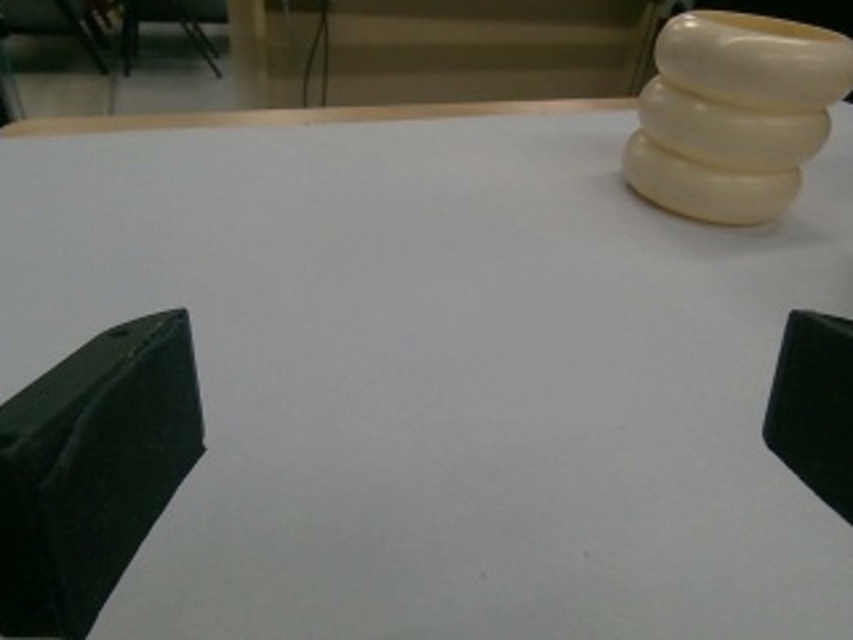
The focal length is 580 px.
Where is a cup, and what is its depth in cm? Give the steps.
Position in the image: (755, 73)
Edge pixels: (642, 88), (821, 142)
Size in pixels = sqrt((821 - 642)^2 + (142 - 88)^2) = 187 px
True size ≈ 9.9 cm
Distance from the camera = focal length * true size / size in pixels = 580 * 9.9 / 187 = 30.7 cm
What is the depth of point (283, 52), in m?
1.453
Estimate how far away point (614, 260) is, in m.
0.292
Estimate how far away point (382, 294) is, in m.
0.247
